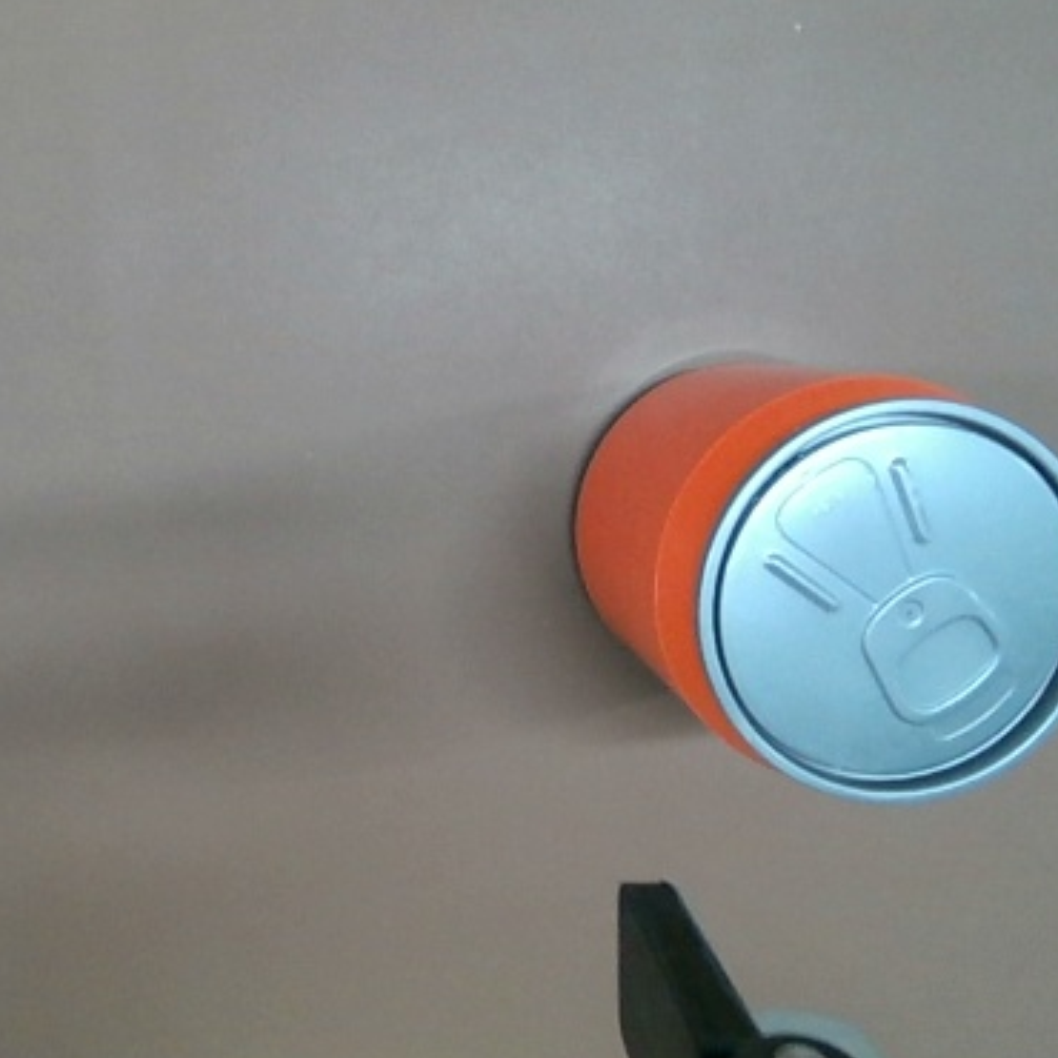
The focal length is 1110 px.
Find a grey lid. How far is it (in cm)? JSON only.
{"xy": [905, 593], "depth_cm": 43.5}
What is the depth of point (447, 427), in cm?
62.8
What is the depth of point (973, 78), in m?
0.60
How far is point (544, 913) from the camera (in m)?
0.67
